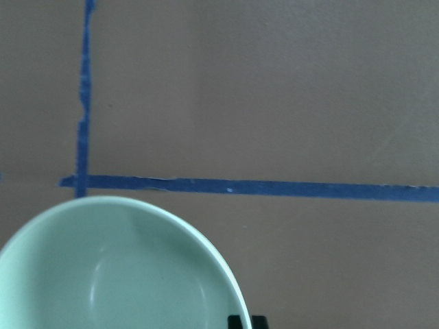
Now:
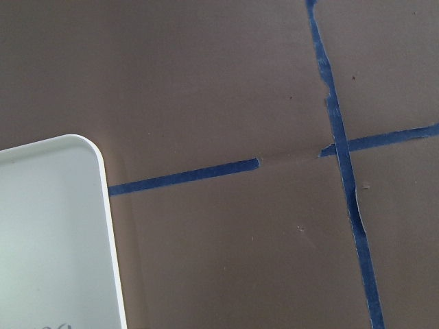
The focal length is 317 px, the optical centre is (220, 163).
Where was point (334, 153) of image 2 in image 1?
[72, 185]
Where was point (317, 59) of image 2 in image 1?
[80, 76]
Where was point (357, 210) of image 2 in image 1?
hidden
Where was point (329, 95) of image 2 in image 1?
[82, 119]
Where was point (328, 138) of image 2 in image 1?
[70, 168]
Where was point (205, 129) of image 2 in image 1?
out of view
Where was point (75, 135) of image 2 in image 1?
out of view
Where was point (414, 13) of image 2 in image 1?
[189, 45]
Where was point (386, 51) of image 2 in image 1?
[150, 83]
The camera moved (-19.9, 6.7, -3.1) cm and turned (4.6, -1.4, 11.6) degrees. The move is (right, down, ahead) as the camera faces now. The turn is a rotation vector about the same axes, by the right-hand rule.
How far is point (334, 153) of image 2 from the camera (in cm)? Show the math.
Same point in image 1: (72, 185)
Lens distortion: small
Without the rotation = (72, 185) rotated by (-4.6, 1.4, -11.6) degrees = (89, 239)
Disparity in x = 89 - 334 = -245 px
Pixels from centre = 89 - 220 = -131 px
Depth = (focal length · move right - pixels from centre · move ahead) / disparity = (317 · (-19.9) - (-131) · (-3.1)) / (-245) = (-6308.3 - 406.1) / (-245) = -6714.4 / (-245) = 27.4 cm
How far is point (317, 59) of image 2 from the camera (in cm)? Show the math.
Same point in image 1: (80, 76)
Lens distortion: small
Without the rotation = (80, 76) rotated by (-4.6, 1.4, -11.6) degrees = (79, 132)
Disparity in x = 79 - 317 = -238 px
Pixels from centre = 79 - 220 = -141 px
Depth = (focal length · move right - pixels from centre · move ahead) / disparity = (317 · (-19.9) - (-141) · (-3.1)) / (-238) = (-6308.3 - 437.1) / (-238) = -6745.4 / (-238) = 28.3 cm
